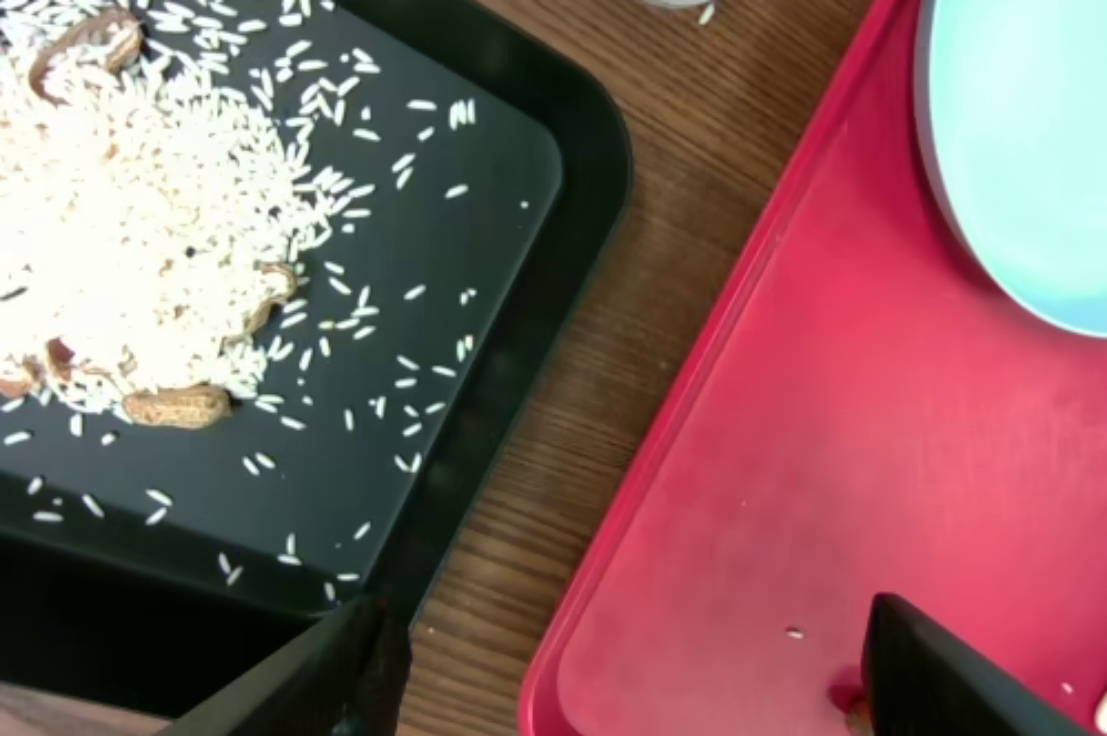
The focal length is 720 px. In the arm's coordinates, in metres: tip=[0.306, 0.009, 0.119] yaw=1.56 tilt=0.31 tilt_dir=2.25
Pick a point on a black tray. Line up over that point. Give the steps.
Black tray: at (74, 617)
Going straight down, the gripper lands at: (538, 408)
Offset right in the picture ≈ -0.121 m
Offset up in the picture ≈ -0.051 m
Picture right, in the arm's axes = (cos(yaw), sin(yaw)) = (cos(1.56), sin(1.56)) = (0.011, 1.000)
Picture up, in the arm's axes = (-sin(yaw), cos(yaw)) = (-1.000, 0.011)
Move = offset right * picture right + offset up * picture up = -0.121 * (0.011, 1.000) + (-0.051) * (-1.000, 0.011) = (0.050, -0.122) m
Goal = tip + move = (0.306, 0.009) + (0.050, -0.122) = (0.356, -0.113) m
Length of the move = sqrt(0.050^2 + (-0.122)^2) = 0.132 m
Lined up before moving (within 0.02 m)? 0.132 >= 0.02, so no
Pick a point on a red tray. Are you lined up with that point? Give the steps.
Red tray: at (908, 444)
Going straight down, the gripper lands at: (538, 408)
Offset right in the picture ≈ 0.135 m
Offset up in the picture ≈ -0.032 m
Picture right, in the arm's axes = (cos(yaw), sin(yaw)) = (cos(1.56), sin(1.56)) = (0.011, 1.000)
Picture up, in the arm's axes = (-sin(yaw), cos(yaw)) = (-1.000, 0.011)
Move = offset right * picture right + offset up * picture up = 0.135 * (0.011, 1.000) + (-0.032) * (-1.000, 0.011) = (0.033, 0.135) m
Goal = tip + move = (0.306, 0.009) + (0.033, 0.135) = (0.339, 0.144) m
Length of the move = sqrt(0.033^2 + 0.135^2) = 0.139 m
Lined up (within 0.02 m)? 0.139 >= 0.02, so no
